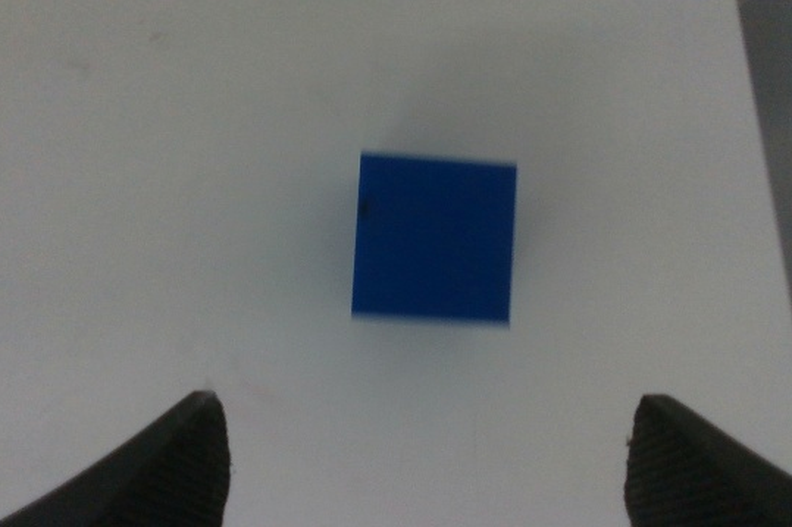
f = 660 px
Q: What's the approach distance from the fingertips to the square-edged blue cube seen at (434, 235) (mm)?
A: 96 millimeters
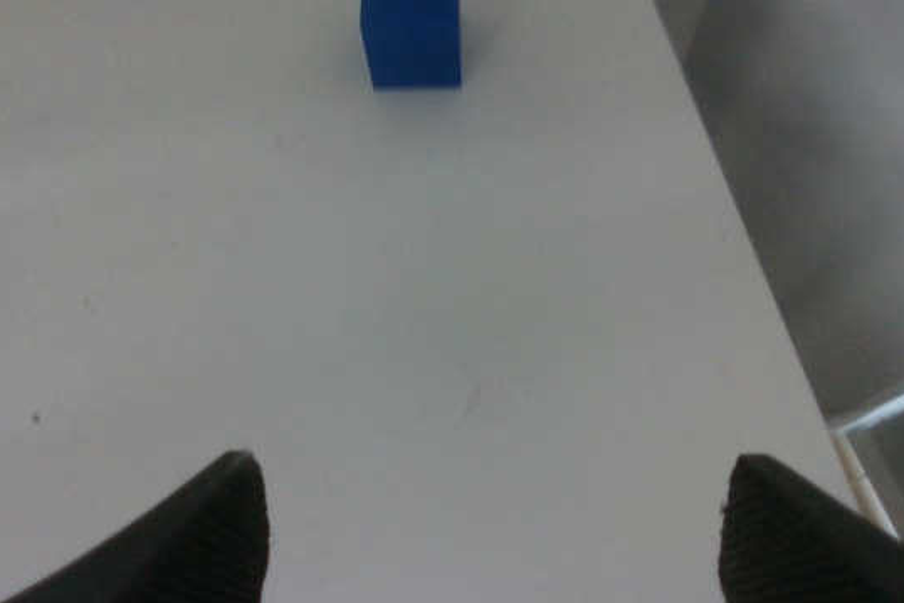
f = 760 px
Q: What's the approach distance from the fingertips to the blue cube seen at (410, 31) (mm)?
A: 305 millimeters
